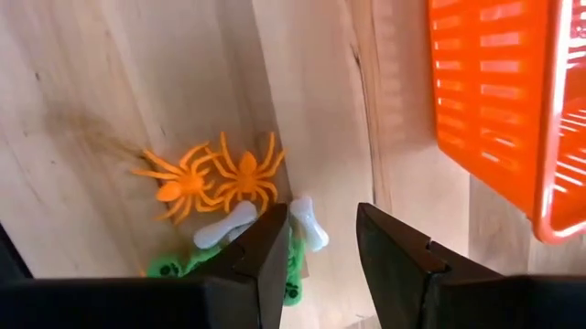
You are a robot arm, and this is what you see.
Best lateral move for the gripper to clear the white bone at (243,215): right.
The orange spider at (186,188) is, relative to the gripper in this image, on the left.
